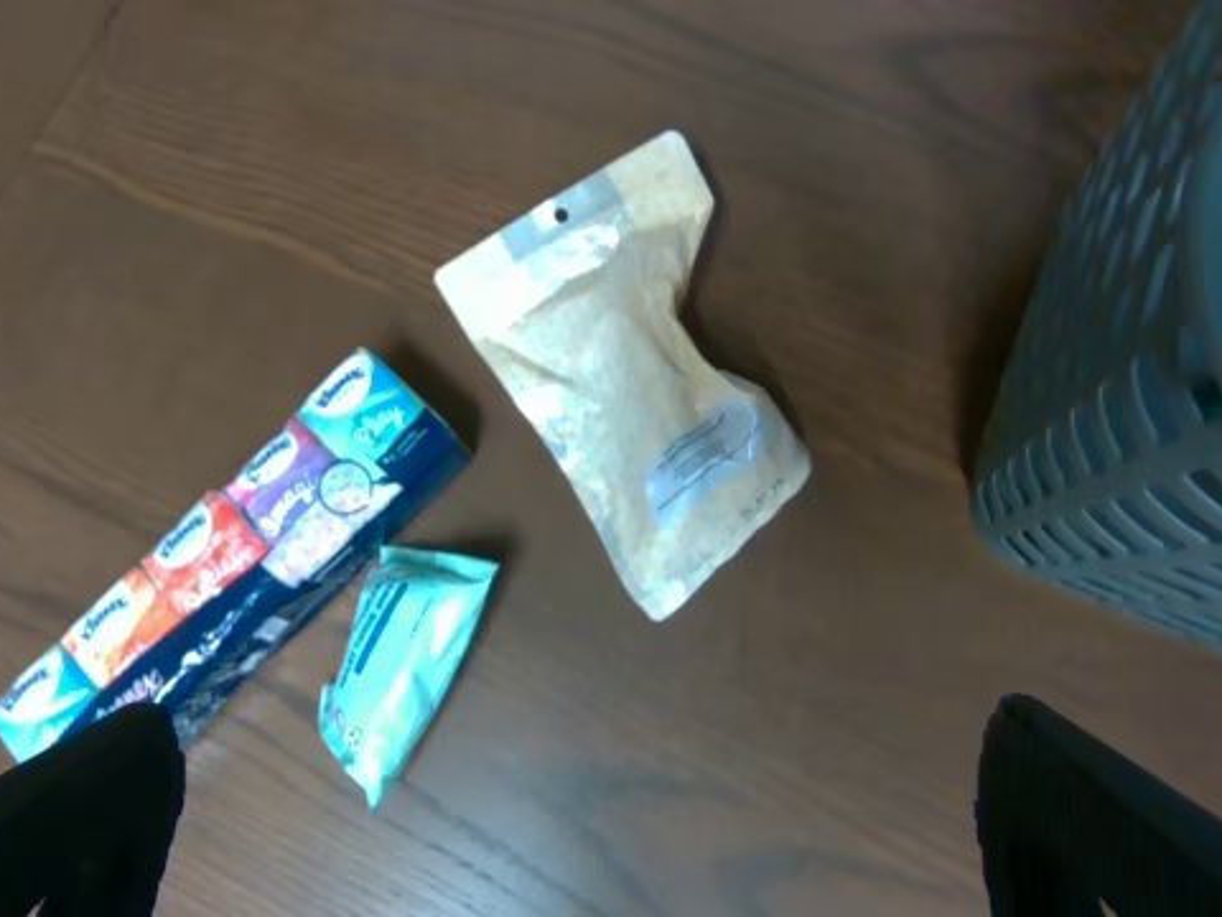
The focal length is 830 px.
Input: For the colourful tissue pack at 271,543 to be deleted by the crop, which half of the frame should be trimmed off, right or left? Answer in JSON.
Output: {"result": "left"}
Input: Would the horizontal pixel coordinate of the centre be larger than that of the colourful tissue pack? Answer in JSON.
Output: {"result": "yes"}
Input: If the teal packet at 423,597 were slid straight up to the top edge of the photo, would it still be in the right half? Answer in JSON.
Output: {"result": "no"}
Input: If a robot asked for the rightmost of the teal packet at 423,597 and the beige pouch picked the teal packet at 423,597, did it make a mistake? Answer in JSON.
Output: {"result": "yes"}
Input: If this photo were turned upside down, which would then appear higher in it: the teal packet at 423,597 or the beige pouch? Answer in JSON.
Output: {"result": "the teal packet"}
